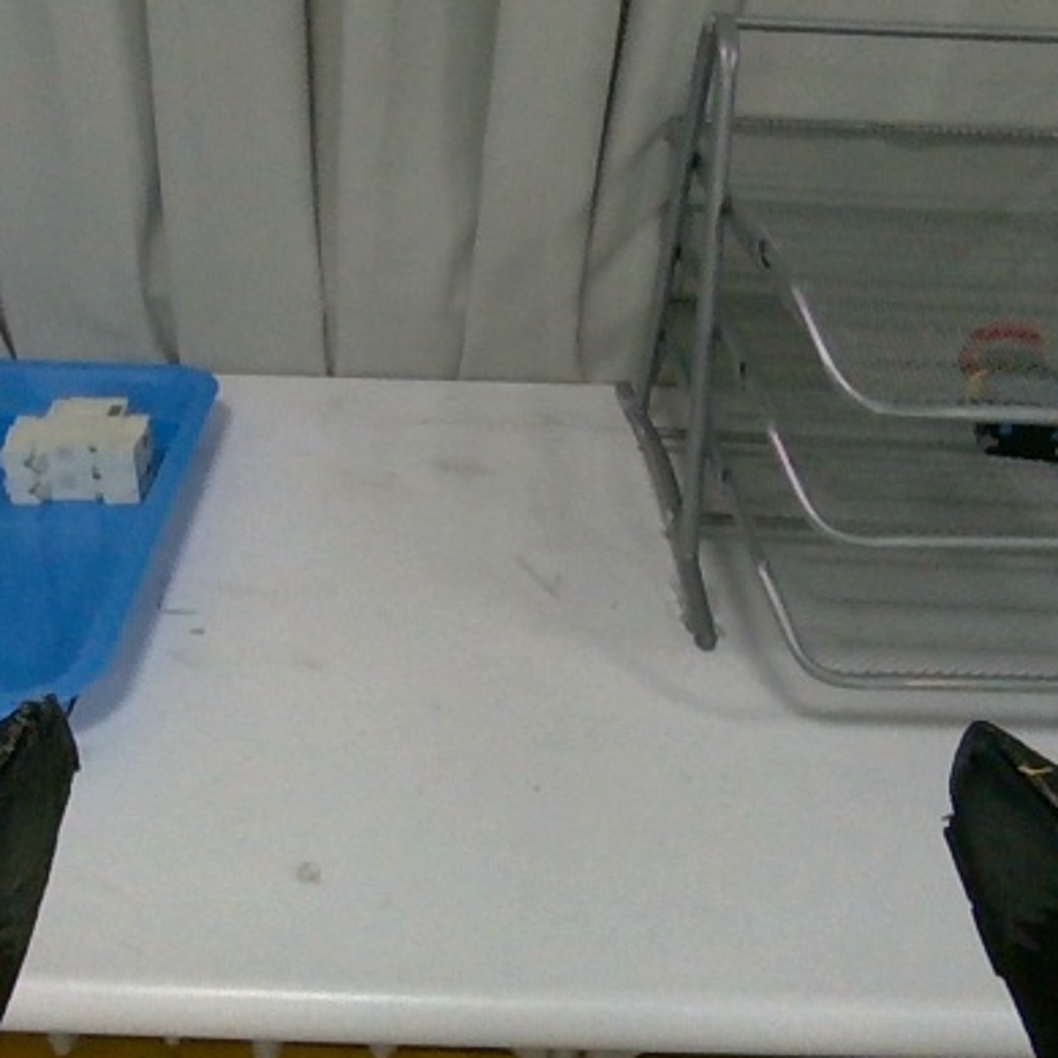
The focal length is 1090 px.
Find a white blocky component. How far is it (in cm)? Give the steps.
Position in the image: (85, 447)
Opposite edges: (1, 452), (150, 449)
Apparent size = √((150 − 1)² + (452 − 449)²) = 149 px
True size ≈ 8.1 cm
Depth = focal length × true size ÷ apparent size = 1090 × 8.1 ÷ 149 = 59.3 cm
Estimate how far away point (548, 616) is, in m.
0.54
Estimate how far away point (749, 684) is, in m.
0.50
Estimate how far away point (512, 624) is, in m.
0.53
